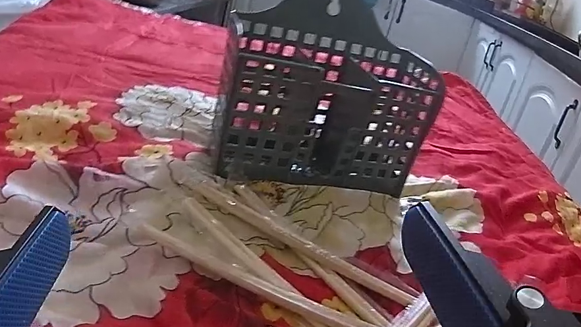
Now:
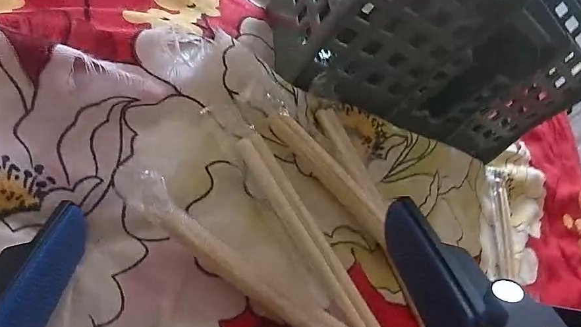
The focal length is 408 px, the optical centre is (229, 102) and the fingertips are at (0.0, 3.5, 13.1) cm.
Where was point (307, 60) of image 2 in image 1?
[218, 160]
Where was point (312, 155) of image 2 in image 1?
[225, 203]
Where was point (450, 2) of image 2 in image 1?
[278, 98]
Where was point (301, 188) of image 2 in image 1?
[223, 219]
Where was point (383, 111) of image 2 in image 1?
[281, 178]
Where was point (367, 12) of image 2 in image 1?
[237, 122]
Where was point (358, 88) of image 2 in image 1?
[258, 168]
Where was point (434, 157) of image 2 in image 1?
[325, 194]
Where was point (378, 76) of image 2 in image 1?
[266, 157]
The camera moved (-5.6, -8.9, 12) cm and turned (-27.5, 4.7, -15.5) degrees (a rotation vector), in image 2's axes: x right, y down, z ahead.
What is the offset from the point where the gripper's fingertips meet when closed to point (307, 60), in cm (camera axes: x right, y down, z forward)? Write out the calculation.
In image 1: (218, 160)
Lens distortion: small
With the camera's turn undone = (218, 160) rotated by (27.5, -4.7, 15.5) degrees = (195, -50)
Parallax in x = 195 - 307 = -112 px
Pixels from centre = 195 - 229 = -34 px
Depth = (focal length × move right - pixels from centre × move ahead) / parallax = (408 × (-5.6) - (-34) × 12) / (-112) = (-2284.8 - (-408)) / (-112) = -1876.8 / (-112) = 16.8 cm
Right of the camera = (x - centre x) × depth / focal length = (307 - 229) × 16.8 / 408 = 3.2 cm
Down from the camera = (y - centre y) × depth / focal length = (60 - 102) × 16.8 / 408 = -1.7 cm
Offset = (right, down, depth) - fingertips = (3.2, -1.7, 16.8) - (0.0, 3.5, 13.1) = (3.2, -5.2, 3.7) cm
Is that point where the fingertips would close? no
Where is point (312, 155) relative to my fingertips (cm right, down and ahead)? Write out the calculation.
In image 1: (225, 203)
Lens distortion: small
With the camera's turn undone = (225, 203) rotated by (27.5, -4.7, 15.5) degrees = (191, -4)
Parallax in y = -4 - 155 = -159 px
Pixels from centre = -4 - 102 = -106 px
Depth = (focal length × move down - pixels from centre × move ahead) / parallax = (408 × (-8.9) - (-106) × 12) / (-159) = (-3631.2 - (-1272)) / (-159) = -2359.2 / (-159) = 14.8 cm
Right of the camera = (x - centre x) × depth / focal length = (312 - 229) × 14.8 / 408 = 3.0 cm
Down from the camera = (y - centre y) × depth / focal length = (155 - 102) × 14.8 / 408 = 1.9 cm
Offset = (right, down, depth) - fingertips = (3.0, 1.9, 14.8) - (0.0, 3.5, 13.1) = (3.0, -1.6, 1.7) cm
Is that point where the fingertips would close? no
